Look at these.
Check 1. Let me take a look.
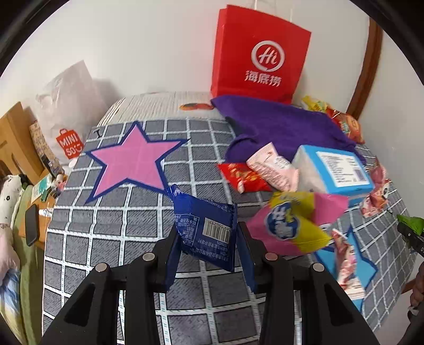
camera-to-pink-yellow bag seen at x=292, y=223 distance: 5.1 inches
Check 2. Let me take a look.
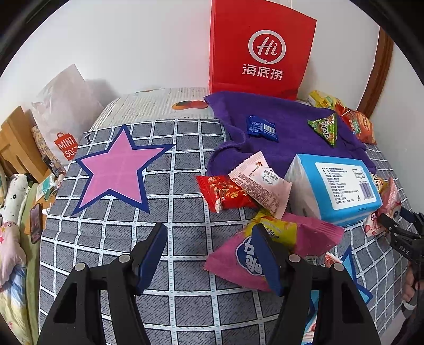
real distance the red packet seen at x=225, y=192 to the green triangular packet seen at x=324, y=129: 10.9 inches
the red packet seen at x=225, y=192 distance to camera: 7.0 inches
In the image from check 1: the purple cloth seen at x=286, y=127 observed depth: 13.2 inches
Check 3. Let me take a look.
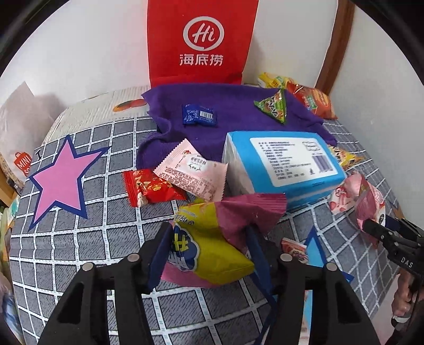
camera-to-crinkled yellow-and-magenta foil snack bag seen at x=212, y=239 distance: 4.1 inches
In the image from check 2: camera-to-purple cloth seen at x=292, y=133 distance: 11.3 inches
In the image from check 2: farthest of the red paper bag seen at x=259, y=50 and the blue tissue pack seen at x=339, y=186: the red paper bag
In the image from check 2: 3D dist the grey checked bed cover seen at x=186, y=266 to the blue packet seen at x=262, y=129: 9.3 inches
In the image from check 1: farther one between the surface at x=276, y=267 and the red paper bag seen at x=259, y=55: the red paper bag seen at x=259, y=55
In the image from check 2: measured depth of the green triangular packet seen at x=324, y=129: 10.6 inches
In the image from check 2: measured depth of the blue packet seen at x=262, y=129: 10.1 inches
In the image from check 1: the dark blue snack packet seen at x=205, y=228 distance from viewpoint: 3.9 inches
